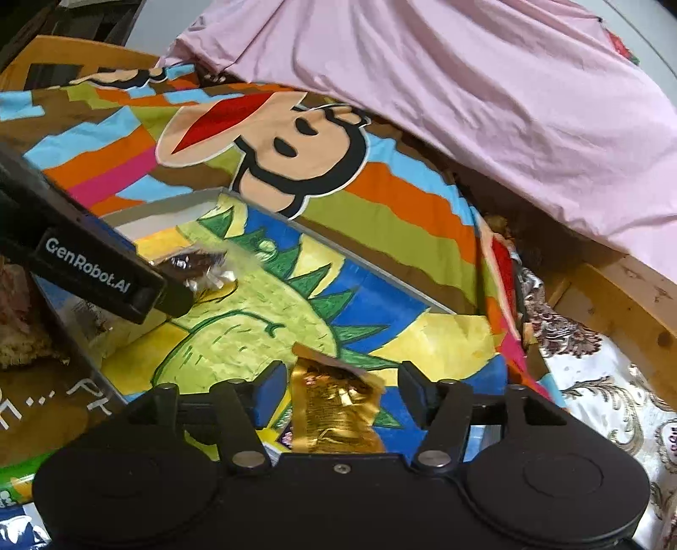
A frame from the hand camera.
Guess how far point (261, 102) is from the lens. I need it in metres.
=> It's 0.445 m away.
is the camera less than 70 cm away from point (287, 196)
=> yep
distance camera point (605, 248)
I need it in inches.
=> It's about 18.3 in away.
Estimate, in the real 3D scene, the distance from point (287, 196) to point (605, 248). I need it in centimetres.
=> About 60.1 cm apart.
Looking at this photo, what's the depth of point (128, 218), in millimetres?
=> Its depth is about 235 mm.
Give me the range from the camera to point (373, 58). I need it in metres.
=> Its depth is about 0.555 m.
